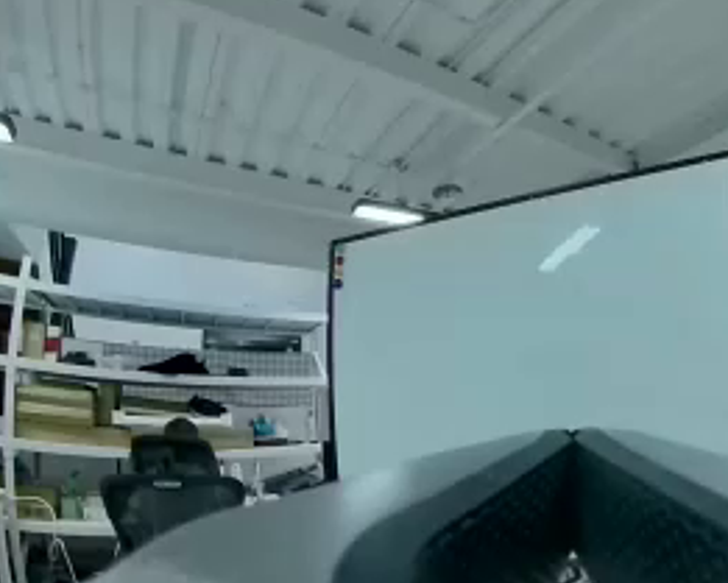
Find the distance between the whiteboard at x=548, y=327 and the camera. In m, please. 0.889m
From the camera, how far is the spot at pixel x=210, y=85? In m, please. 2.287m
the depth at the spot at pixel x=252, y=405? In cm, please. 407.6cm
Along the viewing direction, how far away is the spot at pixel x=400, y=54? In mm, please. 1900mm
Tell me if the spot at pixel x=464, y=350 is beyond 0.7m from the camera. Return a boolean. true
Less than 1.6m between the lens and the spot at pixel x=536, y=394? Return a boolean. true
